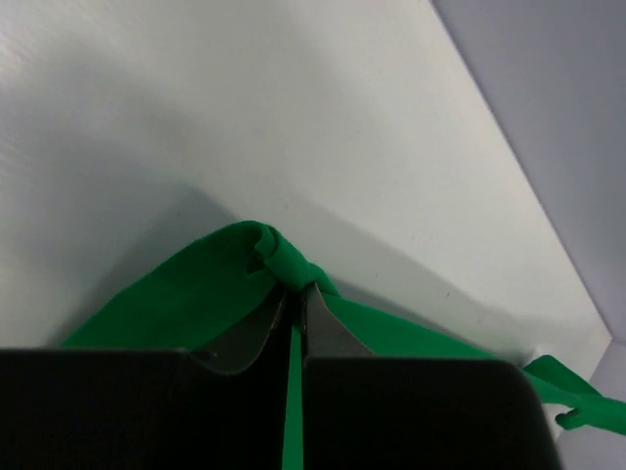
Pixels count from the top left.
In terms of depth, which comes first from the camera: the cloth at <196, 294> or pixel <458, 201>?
The cloth at <196, 294>
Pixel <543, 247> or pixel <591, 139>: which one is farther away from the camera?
Pixel <543, 247>
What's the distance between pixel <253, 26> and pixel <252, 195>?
About 8.7 cm
